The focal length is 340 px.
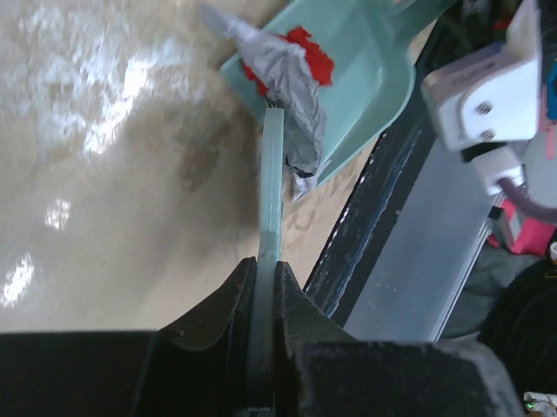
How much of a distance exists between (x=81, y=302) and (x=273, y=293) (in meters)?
0.165

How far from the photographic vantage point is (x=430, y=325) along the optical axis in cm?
71.0

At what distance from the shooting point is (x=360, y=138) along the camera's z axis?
31.6 centimetres

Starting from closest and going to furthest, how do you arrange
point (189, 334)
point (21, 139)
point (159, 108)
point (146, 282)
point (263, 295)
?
point (189, 334) < point (263, 295) < point (21, 139) < point (159, 108) < point (146, 282)

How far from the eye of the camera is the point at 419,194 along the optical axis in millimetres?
481

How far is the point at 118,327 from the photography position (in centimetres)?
23.4

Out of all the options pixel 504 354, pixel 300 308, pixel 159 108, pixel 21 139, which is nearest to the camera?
pixel 300 308

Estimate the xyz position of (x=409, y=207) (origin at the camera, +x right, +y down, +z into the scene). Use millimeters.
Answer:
(175, -6, 473)

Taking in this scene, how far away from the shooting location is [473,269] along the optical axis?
902 mm

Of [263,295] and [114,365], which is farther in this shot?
[263,295]

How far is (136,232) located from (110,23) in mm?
122

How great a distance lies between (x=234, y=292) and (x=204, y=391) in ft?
0.156

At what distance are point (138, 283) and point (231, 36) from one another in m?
0.180

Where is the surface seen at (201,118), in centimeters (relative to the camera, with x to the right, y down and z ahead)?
(-5.6, -6.3, 23.0)

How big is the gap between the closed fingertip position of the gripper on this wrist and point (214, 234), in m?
0.128

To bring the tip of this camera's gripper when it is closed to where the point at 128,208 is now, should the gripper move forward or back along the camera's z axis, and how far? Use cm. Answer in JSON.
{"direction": "forward", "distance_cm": 6.6}

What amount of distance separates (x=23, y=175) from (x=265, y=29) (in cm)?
17.5

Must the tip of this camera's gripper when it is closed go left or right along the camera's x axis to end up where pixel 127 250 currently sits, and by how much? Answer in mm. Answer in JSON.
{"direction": "left", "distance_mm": 95}

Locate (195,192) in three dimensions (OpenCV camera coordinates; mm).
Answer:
(-64, -14, 244)

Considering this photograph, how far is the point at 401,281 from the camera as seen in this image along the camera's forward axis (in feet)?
1.741

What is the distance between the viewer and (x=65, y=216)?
7.51 inches

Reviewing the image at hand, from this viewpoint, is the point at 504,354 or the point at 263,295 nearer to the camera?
the point at 263,295

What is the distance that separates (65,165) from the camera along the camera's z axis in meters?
0.183

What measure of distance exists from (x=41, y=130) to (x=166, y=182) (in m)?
0.075

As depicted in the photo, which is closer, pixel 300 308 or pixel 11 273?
pixel 300 308

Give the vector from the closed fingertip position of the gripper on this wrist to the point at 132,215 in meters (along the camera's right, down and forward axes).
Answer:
(-0.089, -0.021, 0.069)

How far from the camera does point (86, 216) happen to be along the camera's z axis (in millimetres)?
198
